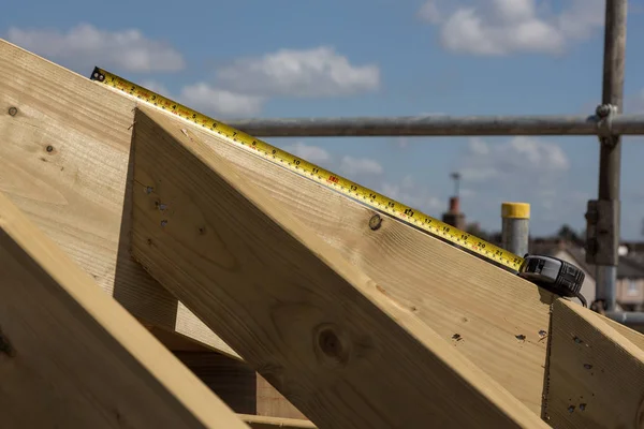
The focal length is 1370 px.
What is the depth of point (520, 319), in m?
1.49
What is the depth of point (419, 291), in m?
1.46
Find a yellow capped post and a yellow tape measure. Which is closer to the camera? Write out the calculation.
Yellow capped post: at (515, 227), depth ≈ 218.9 cm
Yellow tape measure: at (313, 171), depth ≈ 175.1 cm
Comparison: 175.1 < 218.9
Closer: yellow tape measure
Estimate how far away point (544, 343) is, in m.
1.50
